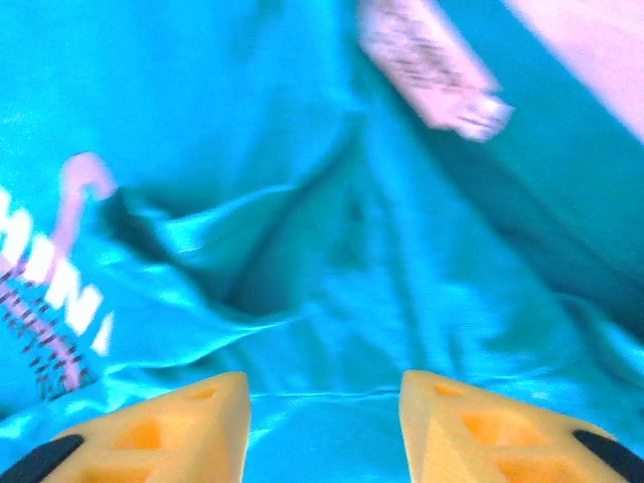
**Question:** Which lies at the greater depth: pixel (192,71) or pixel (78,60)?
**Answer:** Pixel (78,60)

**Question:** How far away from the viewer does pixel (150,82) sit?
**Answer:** About 0.13 meters

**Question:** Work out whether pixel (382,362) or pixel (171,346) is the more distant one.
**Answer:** Pixel (171,346)

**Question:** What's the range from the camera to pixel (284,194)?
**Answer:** About 0.12 meters

